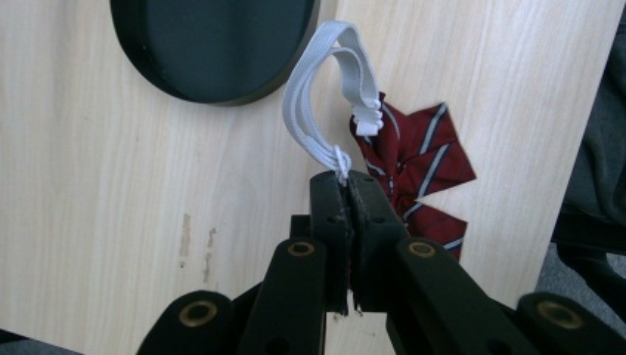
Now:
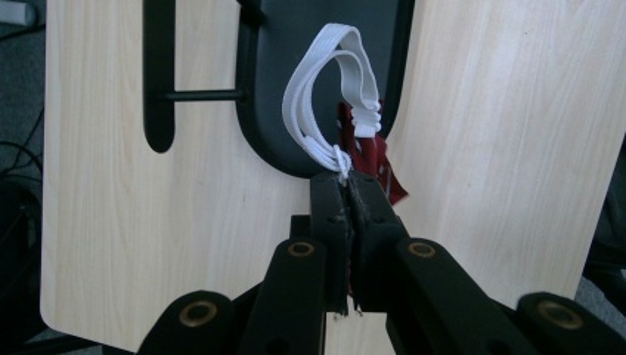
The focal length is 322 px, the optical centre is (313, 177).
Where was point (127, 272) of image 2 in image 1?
[1, 232]
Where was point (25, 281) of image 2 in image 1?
out of view
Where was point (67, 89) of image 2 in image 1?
out of view
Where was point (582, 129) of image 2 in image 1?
[555, 46]
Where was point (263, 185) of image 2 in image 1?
[159, 121]
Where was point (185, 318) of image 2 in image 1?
on the gripper
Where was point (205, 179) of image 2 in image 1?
[92, 113]
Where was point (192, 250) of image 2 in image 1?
[77, 204]
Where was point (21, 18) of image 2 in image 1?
out of view
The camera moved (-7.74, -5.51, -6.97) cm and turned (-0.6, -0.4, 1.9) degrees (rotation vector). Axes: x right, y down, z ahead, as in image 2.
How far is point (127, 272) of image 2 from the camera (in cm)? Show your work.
In image 1: (1, 232)
Lens distortion: small
With the camera's turn undone = (1, 232) rotated by (0.6, 0.4, -1.9) degrees = (8, 238)
Parallax in x = 8 - 127 = -119 px
Pixels from centre = 8 - 313 = -305 px
Depth = (focal length * move right - pixels from centre * move ahead) / parallax = (322 * (-7.74) - (-305) * (-6.97)) / (-119) = (-2492.28 - 2125.85) / (-119) = -4618.13 / (-119) = 38.8 cm
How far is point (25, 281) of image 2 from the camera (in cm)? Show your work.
In image 1: out of view, so can't triangulate
Depth by eye ~ 115.5 cm
